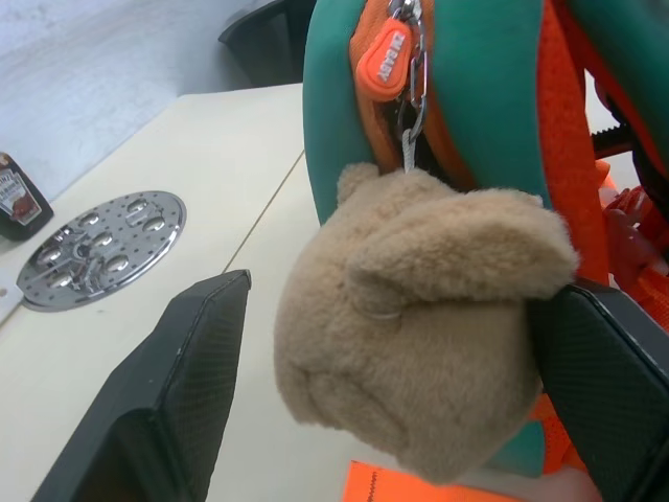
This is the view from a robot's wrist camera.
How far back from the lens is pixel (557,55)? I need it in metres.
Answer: 0.087 metres
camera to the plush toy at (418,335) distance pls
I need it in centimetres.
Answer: 8.1 centimetres
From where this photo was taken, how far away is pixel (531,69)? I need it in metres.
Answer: 0.087 metres
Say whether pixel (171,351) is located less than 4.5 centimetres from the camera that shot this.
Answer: No
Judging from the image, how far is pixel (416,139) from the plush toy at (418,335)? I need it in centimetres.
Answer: 5.2 centimetres
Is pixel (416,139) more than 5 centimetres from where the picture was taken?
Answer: Yes
